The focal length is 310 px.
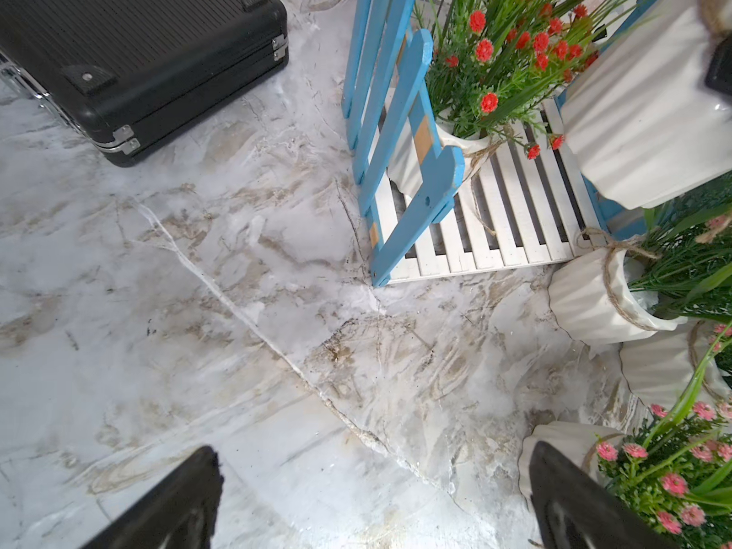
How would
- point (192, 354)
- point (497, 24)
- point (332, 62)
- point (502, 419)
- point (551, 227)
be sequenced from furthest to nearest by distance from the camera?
1. point (332, 62)
2. point (551, 227)
3. point (502, 419)
4. point (192, 354)
5. point (497, 24)

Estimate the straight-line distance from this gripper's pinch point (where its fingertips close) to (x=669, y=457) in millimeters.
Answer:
179

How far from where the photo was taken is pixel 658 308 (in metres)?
0.264

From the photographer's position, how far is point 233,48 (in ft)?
0.930

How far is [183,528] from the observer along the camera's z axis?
0.074 meters

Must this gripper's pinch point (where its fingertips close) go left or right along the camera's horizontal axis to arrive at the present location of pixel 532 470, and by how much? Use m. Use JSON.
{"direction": "right", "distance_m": 0.047}

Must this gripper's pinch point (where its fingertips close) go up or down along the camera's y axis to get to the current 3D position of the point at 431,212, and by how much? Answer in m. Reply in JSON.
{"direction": "up", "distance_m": 0.085}

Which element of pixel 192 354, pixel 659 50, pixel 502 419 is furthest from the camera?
pixel 502 419

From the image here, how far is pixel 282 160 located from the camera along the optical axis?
320mm

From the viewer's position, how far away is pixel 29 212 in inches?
10.19

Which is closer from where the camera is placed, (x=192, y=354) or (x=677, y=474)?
(x=677, y=474)

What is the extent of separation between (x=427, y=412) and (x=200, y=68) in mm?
342

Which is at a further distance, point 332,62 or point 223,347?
point 332,62

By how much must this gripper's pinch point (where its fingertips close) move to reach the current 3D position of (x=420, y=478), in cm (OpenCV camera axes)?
(4.3, 10.9, 16.2)

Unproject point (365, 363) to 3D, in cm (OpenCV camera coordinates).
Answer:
(0.0, 7.6, 27.5)

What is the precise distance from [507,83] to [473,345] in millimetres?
208

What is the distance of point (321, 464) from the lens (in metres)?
0.244

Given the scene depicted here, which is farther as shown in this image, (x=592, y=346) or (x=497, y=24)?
(x=592, y=346)

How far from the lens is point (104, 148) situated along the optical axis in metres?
0.257

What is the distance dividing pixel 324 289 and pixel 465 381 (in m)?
0.156

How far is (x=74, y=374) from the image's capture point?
232 millimetres

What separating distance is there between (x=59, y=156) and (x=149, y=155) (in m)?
0.069

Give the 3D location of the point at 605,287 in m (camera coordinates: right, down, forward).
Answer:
(0.219, 0.012, 0.274)

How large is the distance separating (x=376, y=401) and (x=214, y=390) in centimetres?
13.3

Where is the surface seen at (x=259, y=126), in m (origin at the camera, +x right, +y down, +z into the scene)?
(-0.110, -0.142, 0.326)

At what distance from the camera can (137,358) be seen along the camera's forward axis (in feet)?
0.794

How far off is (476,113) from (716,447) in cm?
23.0
